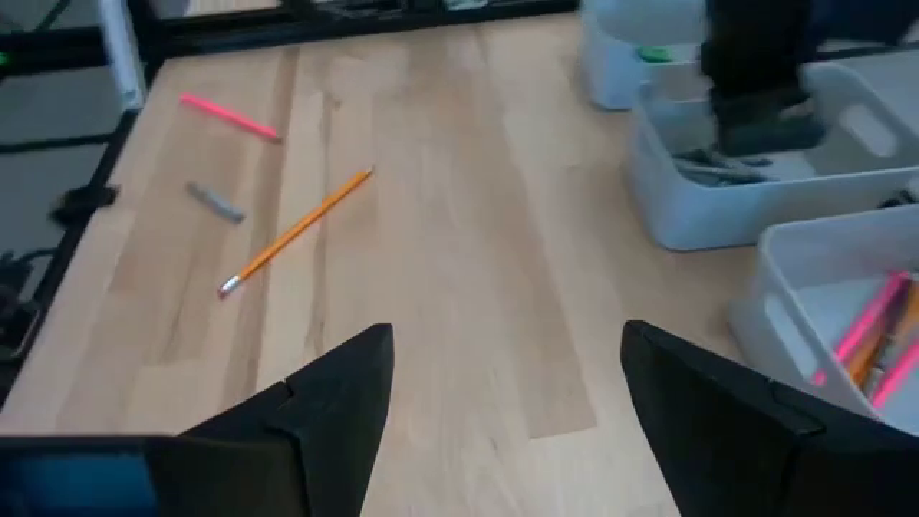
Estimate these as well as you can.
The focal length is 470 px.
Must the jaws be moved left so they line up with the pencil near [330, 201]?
Yes

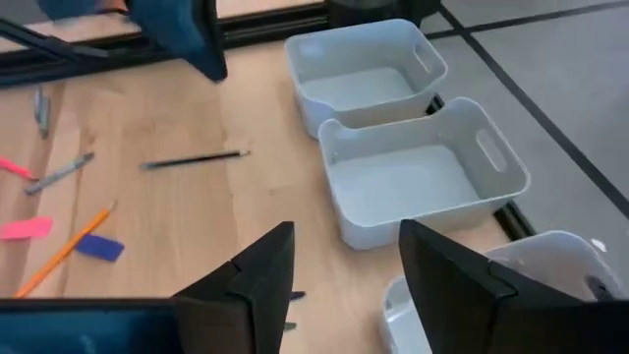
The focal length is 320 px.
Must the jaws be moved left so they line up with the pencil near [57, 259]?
Yes

